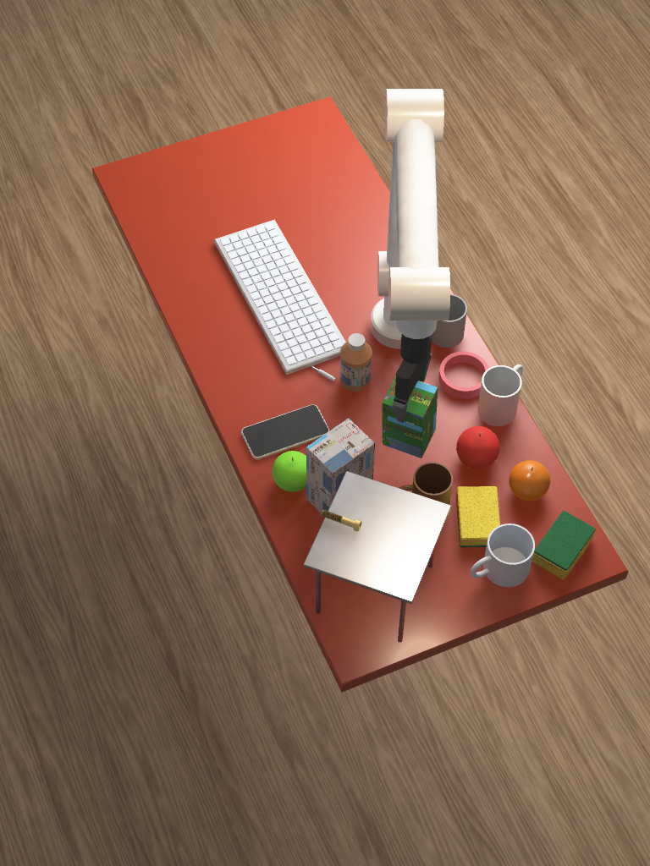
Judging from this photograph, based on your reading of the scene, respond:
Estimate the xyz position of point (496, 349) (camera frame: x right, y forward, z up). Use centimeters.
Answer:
(43.5, 388.3, 21.2)

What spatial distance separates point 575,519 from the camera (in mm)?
2622

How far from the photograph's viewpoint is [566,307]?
396.3 centimetres

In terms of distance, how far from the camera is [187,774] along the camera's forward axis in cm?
323.3

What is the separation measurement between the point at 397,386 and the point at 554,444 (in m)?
1.33

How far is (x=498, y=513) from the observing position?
2.64 meters

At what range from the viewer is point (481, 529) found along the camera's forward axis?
261.8 cm

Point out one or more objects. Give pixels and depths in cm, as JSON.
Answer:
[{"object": "phone", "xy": [284, 431], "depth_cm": 275.9}, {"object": "mug", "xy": [506, 556], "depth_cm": 261.9}]

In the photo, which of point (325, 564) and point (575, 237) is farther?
point (575, 237)

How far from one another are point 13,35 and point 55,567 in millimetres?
1837

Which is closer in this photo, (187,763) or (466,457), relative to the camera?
(466,457)

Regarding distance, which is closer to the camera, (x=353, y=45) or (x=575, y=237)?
(x=575, y=237)

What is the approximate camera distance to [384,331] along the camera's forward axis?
2.86m

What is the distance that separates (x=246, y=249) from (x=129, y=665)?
0.99 meters

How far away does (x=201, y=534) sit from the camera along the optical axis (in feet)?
11.71

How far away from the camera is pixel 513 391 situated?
9.121 feet

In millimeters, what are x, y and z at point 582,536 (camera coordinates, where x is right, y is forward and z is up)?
(439, 2602, -177)

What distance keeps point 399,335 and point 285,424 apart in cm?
28.3
